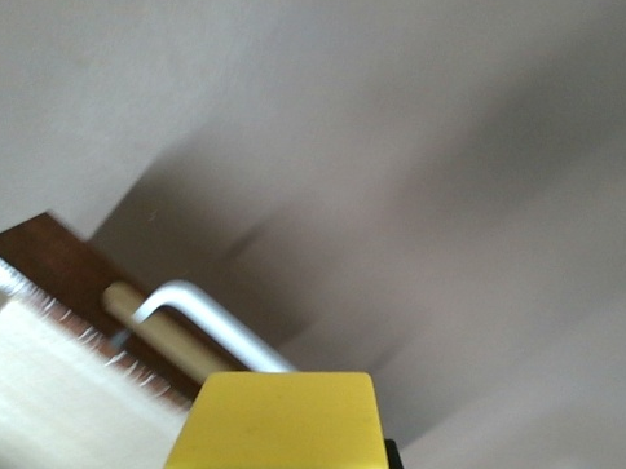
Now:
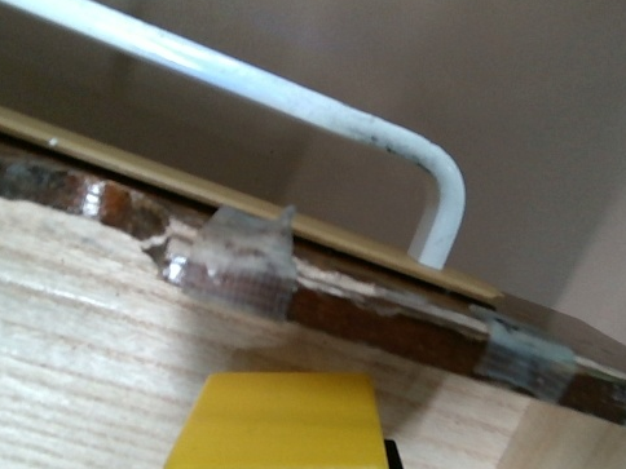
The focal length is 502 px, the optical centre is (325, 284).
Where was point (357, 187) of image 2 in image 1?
[329, 354]
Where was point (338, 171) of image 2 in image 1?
[323, 342]
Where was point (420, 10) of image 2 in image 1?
[399, 291]
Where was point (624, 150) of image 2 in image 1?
[472, 391]
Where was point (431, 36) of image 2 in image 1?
[399, 304]
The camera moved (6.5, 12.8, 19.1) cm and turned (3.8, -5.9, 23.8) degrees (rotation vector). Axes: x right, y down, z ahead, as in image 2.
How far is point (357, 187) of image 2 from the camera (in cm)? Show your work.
In image 1: (329, 354)
Lens distortion: small
Without the rotation = (329, 354) rotated by (-3.8, 5.9, -23.8) degrees = (415, 370)
Shift in y = 370 - 187 = 183 px
Pixels from centre = 370 - 284 = 86 px
Depth = (focal length · move down - pixels from centre · move ahead) / shift = (502 · 12.8 - 86 · 19.1) / 183 = (6425.6 - 1642.6) / 183 = 4783 / 183 = 26.1 cm
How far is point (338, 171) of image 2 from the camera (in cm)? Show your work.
In image 1: (323, 342)
Lens distortion: small
Without the rotation = (323, 342) rotated by (-3.8, 5.9, -23.8) degrees = (405, 361)
Shift in y = 361 - 171 = 190 px
Pixels from centre = 361 - 284 = 77 px
Depth = (focal length · move down - pixels from centre · move ahead) / shift = (502 · 12.8 - 77 · 19.1) / 190 = (6425.6 - 1470.7) / 190 = 4954.9 / 190 = 26.1 cm
